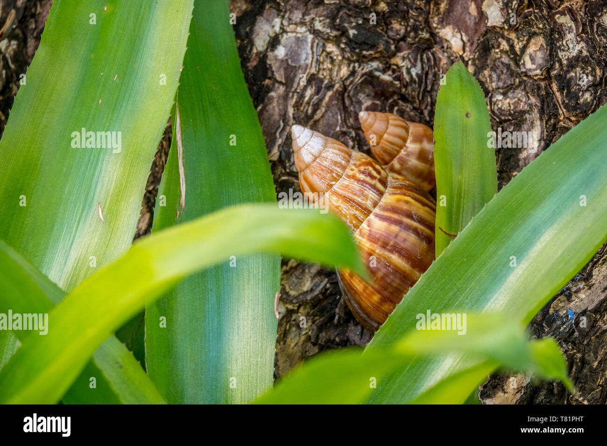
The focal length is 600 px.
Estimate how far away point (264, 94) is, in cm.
22.7
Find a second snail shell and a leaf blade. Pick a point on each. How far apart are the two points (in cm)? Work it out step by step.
Second snail shell: at (370, 221), depth ≈ 19.1 cm
Leaf blade: at (461, 153), depth ≈ 19.0 cm
Gap across the image ≈ 3.6 cm
Depth gap = 19.1 − 19.0 = 0.1 cm
Straight-line distance = √(gap across the image² + depth gap²) = √(3.6² + 0.1²) = 3.6 cm
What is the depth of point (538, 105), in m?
0.219
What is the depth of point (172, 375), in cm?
16.8
